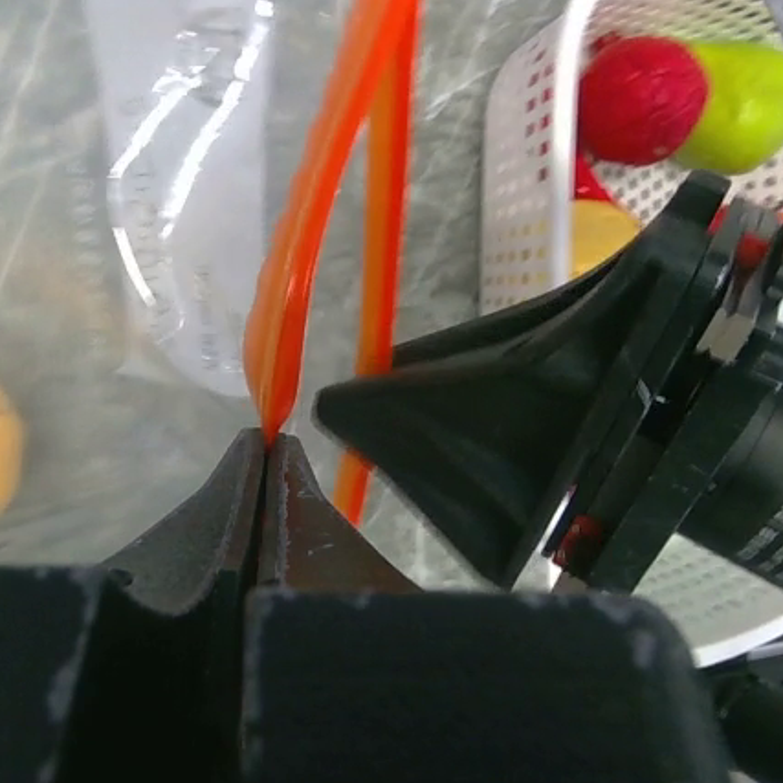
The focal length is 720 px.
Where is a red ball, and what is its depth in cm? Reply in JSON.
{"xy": [644, 85], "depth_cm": 34.8}
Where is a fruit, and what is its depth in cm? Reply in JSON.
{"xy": [750, 116], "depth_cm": 37.9}
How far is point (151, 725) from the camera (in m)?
0.050
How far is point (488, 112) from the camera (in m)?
0.370
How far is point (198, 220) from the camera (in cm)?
33.0
